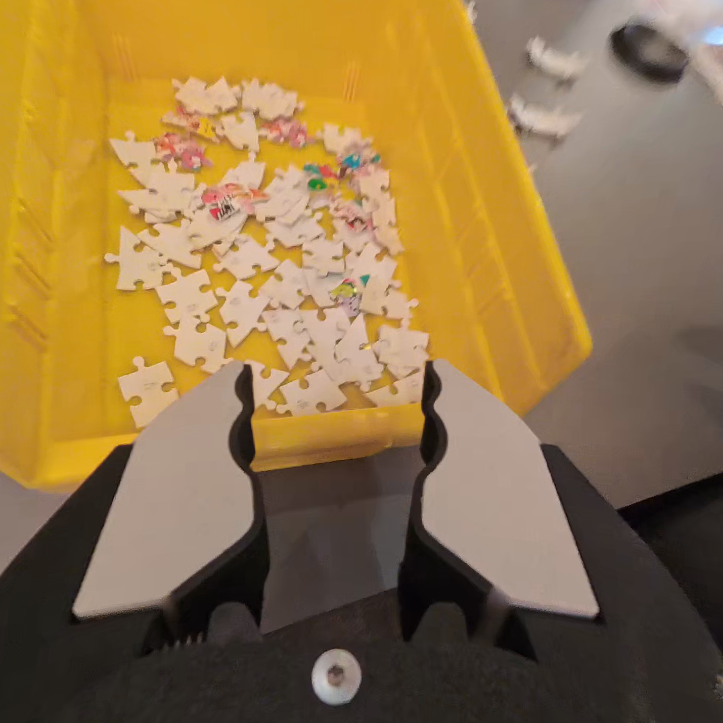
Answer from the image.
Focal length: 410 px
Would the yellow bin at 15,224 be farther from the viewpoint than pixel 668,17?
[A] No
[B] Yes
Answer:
[A]
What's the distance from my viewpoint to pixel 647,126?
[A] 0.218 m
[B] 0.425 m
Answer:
[B]
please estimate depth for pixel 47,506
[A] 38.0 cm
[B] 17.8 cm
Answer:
[B]
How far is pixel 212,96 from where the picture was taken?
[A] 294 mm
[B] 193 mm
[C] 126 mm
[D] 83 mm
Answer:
[A]
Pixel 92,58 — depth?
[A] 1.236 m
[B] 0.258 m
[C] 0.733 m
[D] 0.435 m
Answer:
[B]
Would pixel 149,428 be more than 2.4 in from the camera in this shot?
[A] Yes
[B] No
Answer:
[A]
